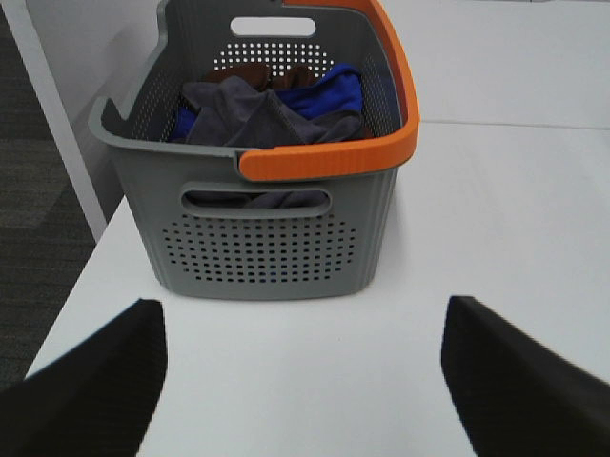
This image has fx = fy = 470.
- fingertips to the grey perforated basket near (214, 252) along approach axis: 281 millimeters
